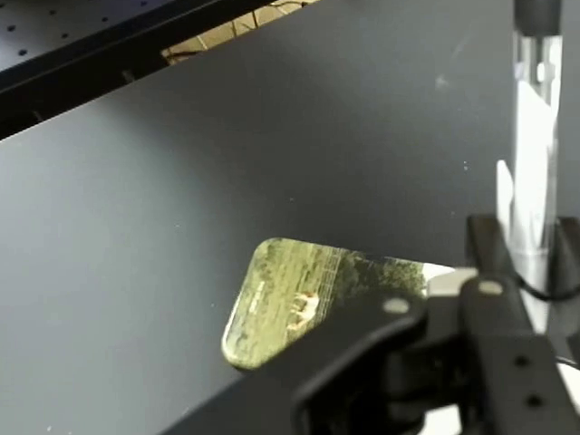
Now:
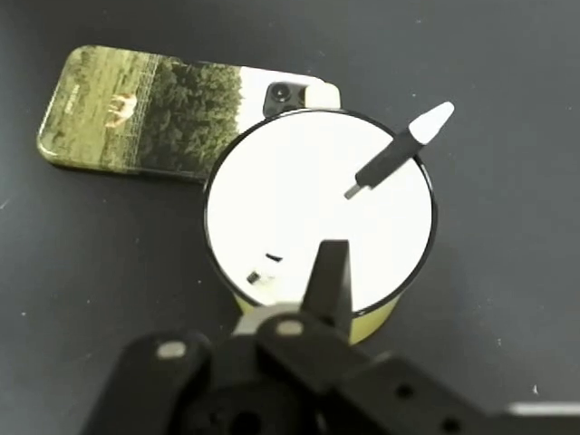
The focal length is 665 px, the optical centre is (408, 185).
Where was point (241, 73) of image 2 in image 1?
[424, 271]
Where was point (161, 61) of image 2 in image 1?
[344, 255]
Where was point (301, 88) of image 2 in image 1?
hidden
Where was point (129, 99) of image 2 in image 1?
[311, 298]
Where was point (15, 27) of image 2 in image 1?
[209, 216]
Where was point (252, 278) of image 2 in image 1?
out of view
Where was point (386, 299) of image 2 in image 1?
out of view
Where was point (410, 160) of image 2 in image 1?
out of view
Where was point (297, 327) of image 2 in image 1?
on the gripper
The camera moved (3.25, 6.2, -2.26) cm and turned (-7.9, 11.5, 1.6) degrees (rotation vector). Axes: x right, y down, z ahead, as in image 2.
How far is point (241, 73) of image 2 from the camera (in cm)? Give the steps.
Same point in image 1: (424, 271)
Lens distortion: small
Corrected for the turn = (424, 271) rotated by (7.9, -11.5, -1.6) degrees = (291, 181)
Shift in y = 181 - 73 = 108 px
Pixels from centre = 181 - 185 = -4 px
Depth = (focal length * move down - pixels from centre * move ahead) / shift = (665 * 6.2 - (-4) * (-2.26)) / 108 = (4123 - 9.04) / 108 = 4113.96 / 108 = 38.1 cm
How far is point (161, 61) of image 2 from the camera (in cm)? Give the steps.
Same point in image 1: (344, 255)
Lens distortion: small
Corrected for the turn = (344, 255) rotated by (7.9, -11.5, -1.6) degrees = (206, 167)
Shift in y = 167 - 61 = 106 px
Pixels from centre = 167 - 185 = -18 px
Depth = (focal length * move down - pixels from centre * move ahead) / shift = (665 * 6.2 - (-18) * (-2.26)) / 106 = (4123 - 40.68) / 106 = 4082.32 / 106 = 38.5 cm
